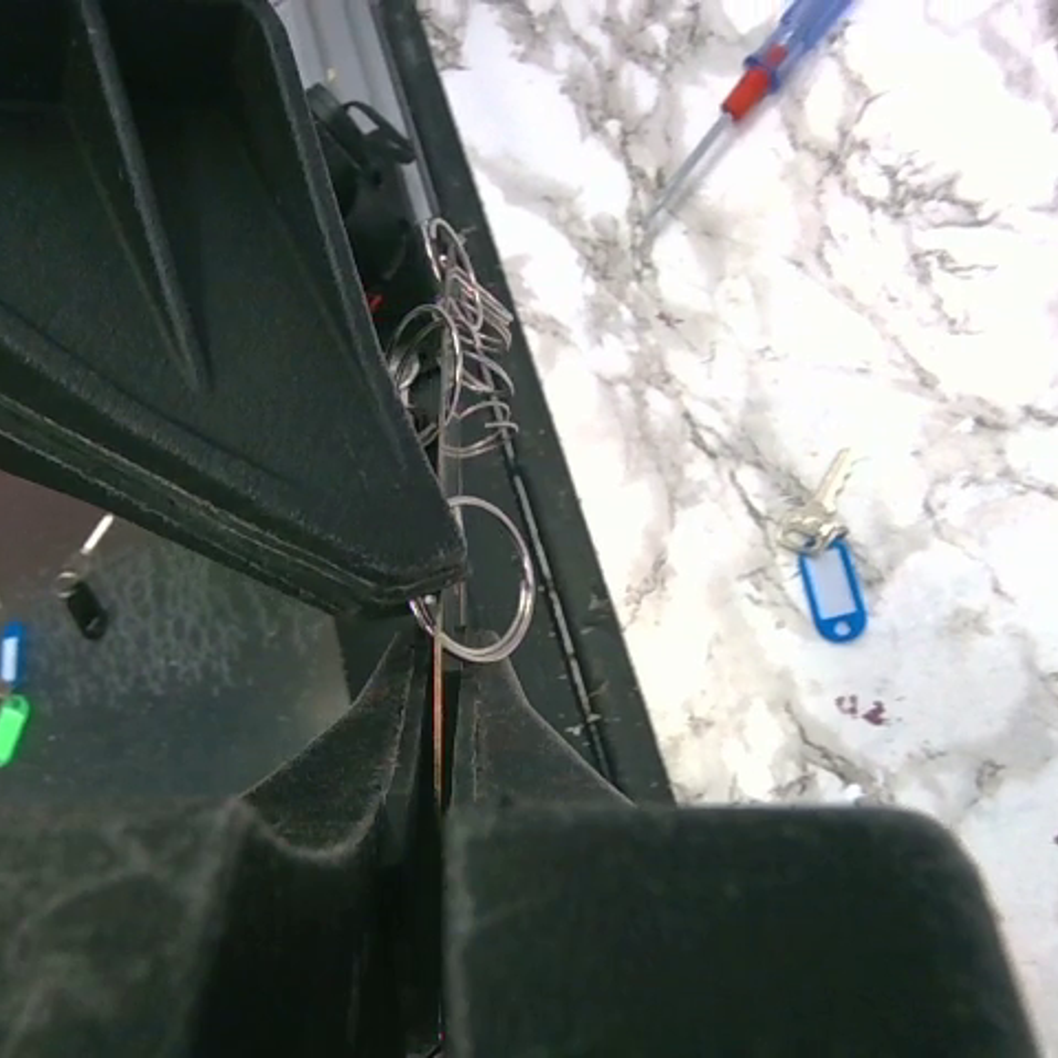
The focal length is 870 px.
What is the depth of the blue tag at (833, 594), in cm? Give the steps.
Actual span ~ 4.1 cm
Endpoints: (822, 551), (846, 641)
Span in pixels = sqrt((846 - 822)**2 + (641 - 551)**2) = 93 px
Depth = focal length * actual span / span in pixels = 870 * 4.1 / 93 = 38.4 cm
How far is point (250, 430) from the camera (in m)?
0.100
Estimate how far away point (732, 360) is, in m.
0.432
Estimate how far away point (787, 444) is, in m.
0.408
